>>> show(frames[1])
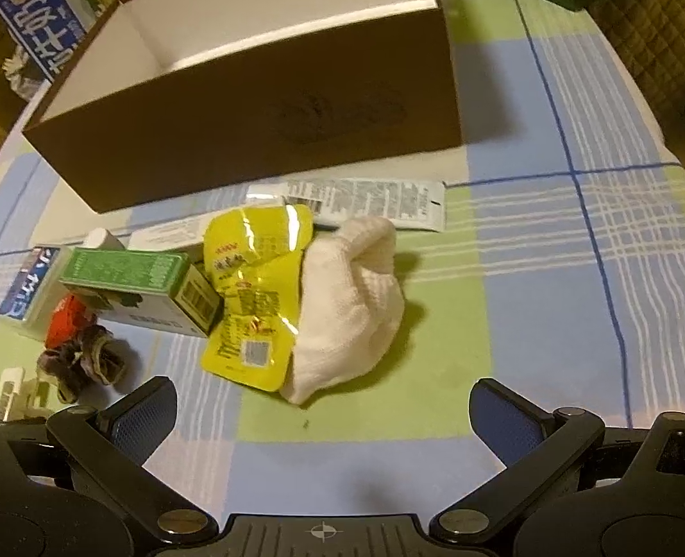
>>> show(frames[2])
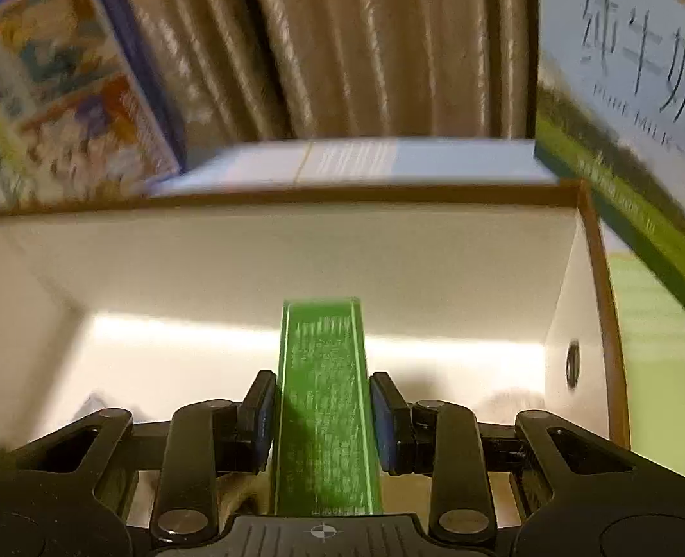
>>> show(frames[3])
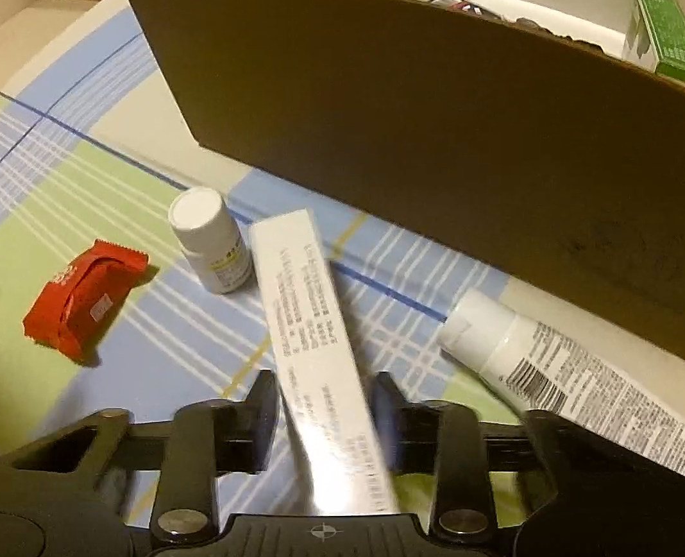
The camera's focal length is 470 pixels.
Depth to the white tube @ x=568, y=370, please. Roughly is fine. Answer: 17 cm
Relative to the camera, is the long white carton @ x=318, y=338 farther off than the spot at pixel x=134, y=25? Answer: Nope
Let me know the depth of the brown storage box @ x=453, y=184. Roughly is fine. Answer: 18 cm
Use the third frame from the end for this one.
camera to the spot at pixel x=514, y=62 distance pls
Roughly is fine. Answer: 38 cm
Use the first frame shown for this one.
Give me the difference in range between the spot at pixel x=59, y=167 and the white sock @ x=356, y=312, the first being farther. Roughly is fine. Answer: 12 cm
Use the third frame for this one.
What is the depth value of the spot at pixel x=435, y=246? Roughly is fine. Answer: 22 cm
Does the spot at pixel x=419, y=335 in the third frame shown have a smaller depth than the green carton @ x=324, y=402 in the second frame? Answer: Nope
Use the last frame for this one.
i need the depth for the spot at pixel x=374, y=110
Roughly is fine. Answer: 17 cm
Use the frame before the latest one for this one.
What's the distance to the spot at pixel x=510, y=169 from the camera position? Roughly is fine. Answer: 35 cm
